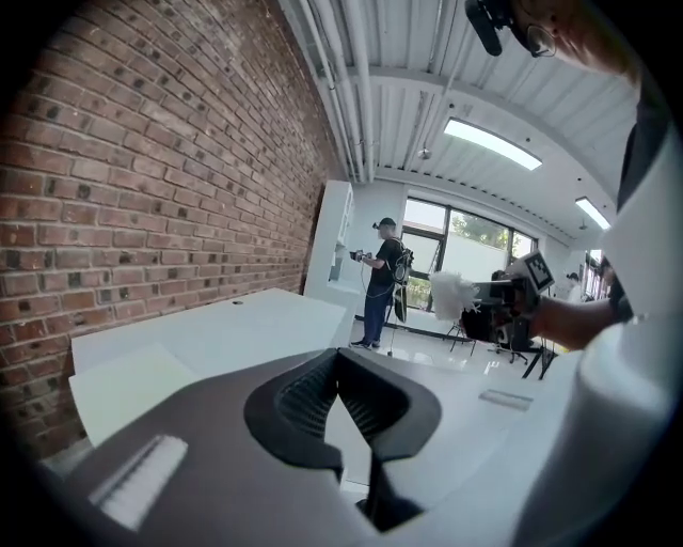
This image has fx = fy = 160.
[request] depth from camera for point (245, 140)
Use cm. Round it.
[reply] 60 cm
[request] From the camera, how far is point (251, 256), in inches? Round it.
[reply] 36 in
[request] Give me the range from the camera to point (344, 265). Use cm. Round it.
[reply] 294 cm
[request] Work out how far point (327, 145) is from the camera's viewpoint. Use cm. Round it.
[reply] 154 cm
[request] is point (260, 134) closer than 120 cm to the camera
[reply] Yes
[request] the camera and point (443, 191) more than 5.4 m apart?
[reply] No
